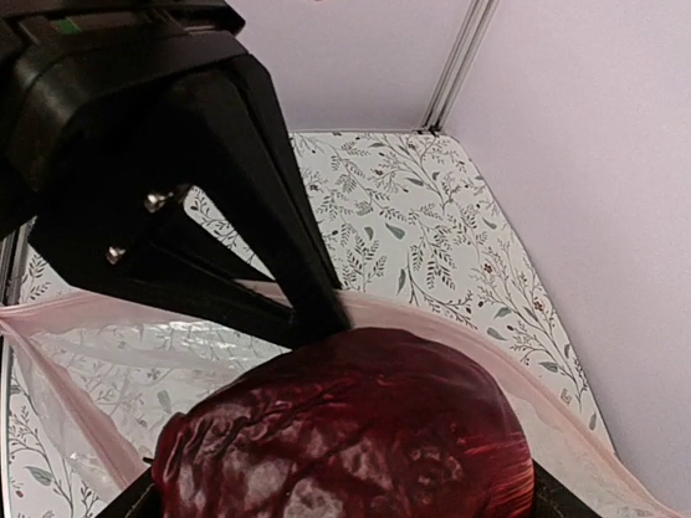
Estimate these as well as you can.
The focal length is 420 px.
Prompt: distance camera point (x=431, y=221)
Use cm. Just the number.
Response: 61.4

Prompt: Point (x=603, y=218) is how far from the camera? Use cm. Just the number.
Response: 48.1

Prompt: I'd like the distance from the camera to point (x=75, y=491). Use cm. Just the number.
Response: 30.2

